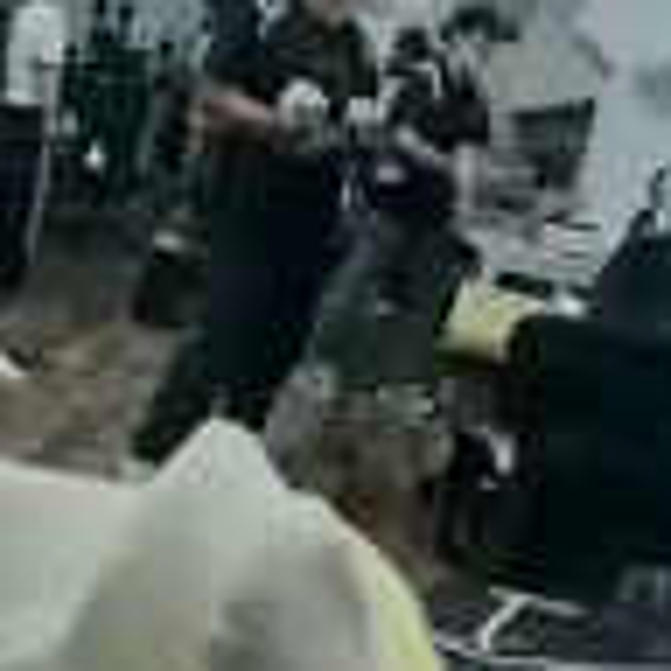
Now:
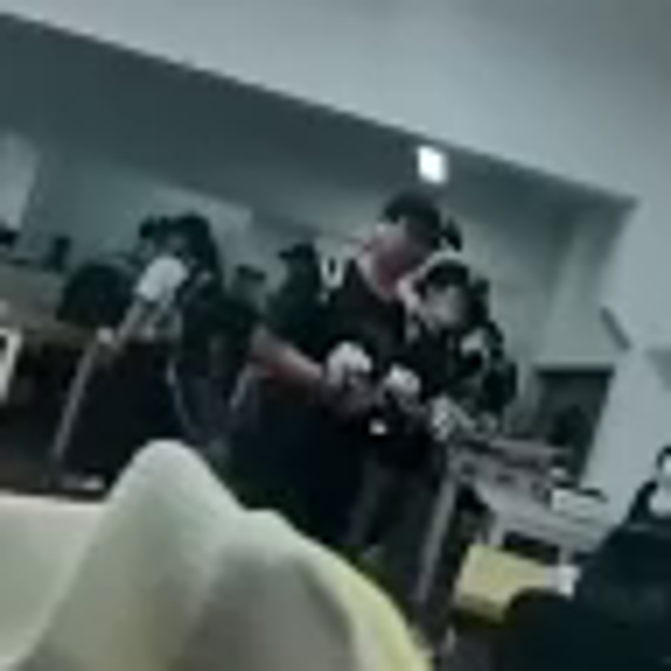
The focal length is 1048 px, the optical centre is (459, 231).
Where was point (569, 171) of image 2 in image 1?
out of view
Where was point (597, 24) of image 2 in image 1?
out of view
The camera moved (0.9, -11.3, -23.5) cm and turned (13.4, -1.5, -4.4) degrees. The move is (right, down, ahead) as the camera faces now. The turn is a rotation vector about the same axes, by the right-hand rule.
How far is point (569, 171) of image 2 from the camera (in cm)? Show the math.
Match in image 1: out of view, so can't triangulate
Depth by eye ≈ 475.5 cm
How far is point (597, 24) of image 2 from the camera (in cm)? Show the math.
Match in image 1: out of view, so can't triangulate
Depth by eye ≈ 478.5 cm
